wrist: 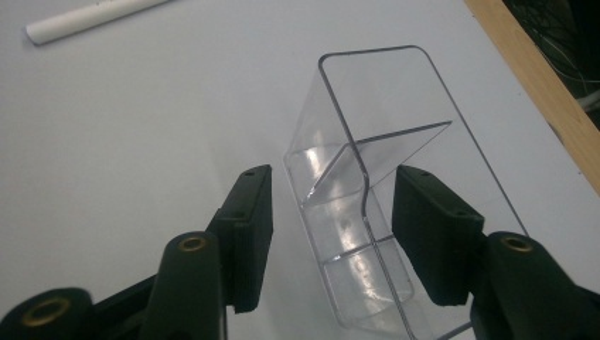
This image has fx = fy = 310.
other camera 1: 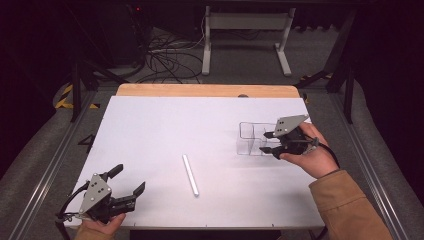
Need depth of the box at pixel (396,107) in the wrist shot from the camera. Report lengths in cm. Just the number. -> 17.4
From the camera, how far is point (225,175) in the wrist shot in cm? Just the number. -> 21.1
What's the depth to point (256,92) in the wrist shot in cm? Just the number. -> 24.3
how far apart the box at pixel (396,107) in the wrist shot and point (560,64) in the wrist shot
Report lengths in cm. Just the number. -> 186.1
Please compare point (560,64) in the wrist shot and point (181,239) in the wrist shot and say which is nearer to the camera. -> point (181,239) in the wrist shot
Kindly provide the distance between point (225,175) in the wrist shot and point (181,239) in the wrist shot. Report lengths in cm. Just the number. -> 14.6
